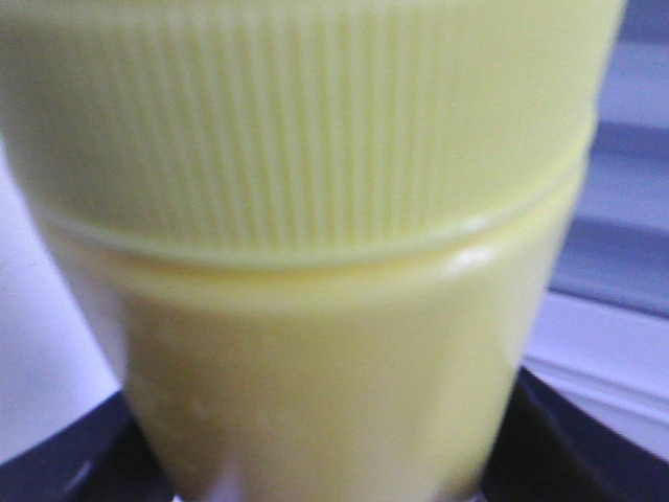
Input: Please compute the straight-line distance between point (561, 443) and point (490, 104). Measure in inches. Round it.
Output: Roughly 2 inches in a straight line.
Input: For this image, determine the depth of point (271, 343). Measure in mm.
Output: Close to 51 millimetres.
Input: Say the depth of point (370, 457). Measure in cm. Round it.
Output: Depth: 6 centimetres.
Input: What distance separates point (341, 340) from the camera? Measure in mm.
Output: 51 millimetres from the camera.
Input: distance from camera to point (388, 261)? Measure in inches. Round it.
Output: The depth is 2 inches.
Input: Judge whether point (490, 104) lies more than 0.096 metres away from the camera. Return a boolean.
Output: False
